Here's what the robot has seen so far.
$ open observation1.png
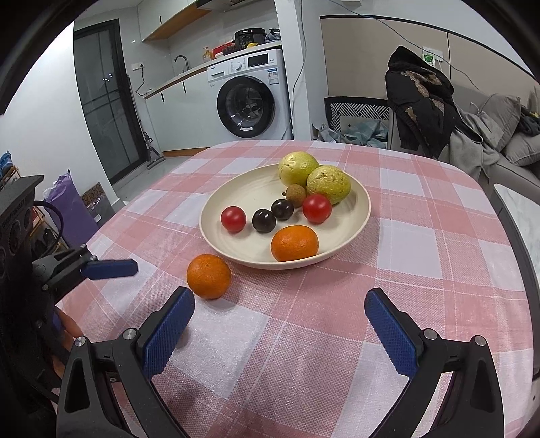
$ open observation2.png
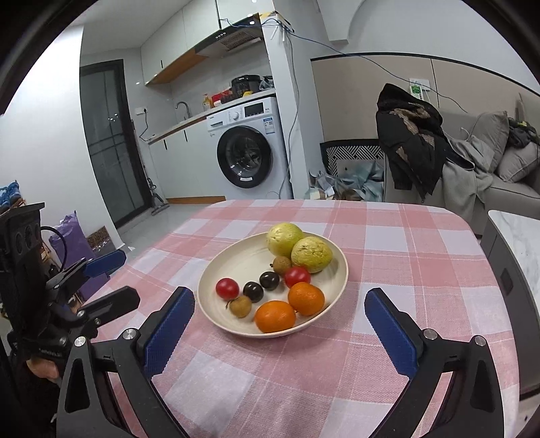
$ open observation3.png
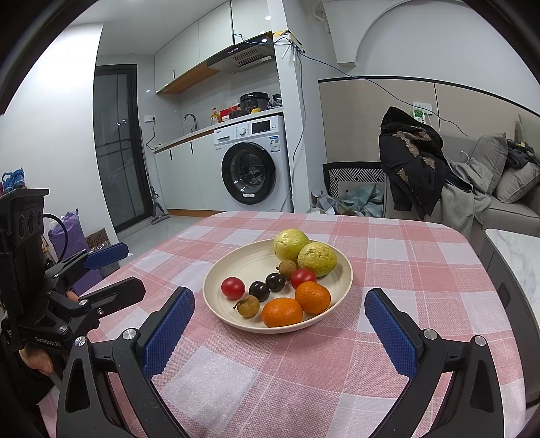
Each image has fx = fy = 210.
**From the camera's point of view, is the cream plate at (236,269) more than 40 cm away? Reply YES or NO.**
NO.

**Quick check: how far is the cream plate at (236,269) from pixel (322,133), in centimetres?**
About 170.6 cm.

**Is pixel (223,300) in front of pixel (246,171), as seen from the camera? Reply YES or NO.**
YES.

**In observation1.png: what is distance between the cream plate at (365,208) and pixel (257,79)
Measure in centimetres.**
About 132.6 cm.

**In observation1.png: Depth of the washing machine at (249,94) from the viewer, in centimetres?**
About 138.3 cm.

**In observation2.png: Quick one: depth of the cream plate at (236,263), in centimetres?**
About 32.3 cm.

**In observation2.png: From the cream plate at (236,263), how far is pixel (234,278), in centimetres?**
About 3.3 cm.

